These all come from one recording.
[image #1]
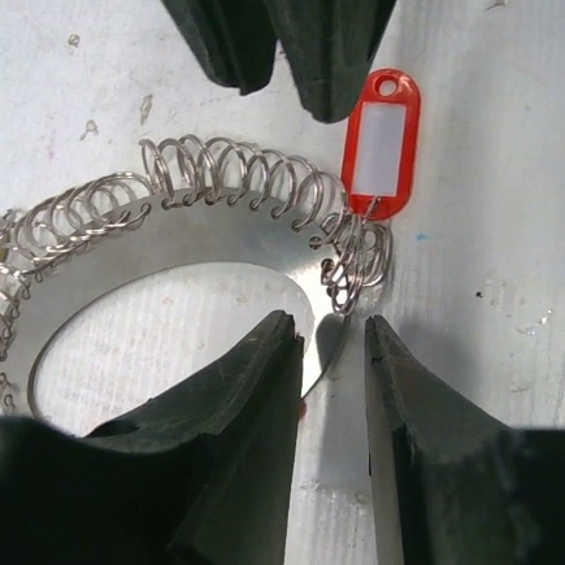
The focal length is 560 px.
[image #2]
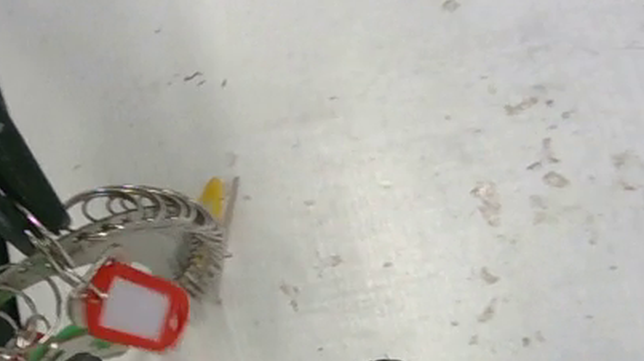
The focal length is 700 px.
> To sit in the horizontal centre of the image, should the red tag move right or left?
right
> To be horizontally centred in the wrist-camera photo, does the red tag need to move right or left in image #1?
left
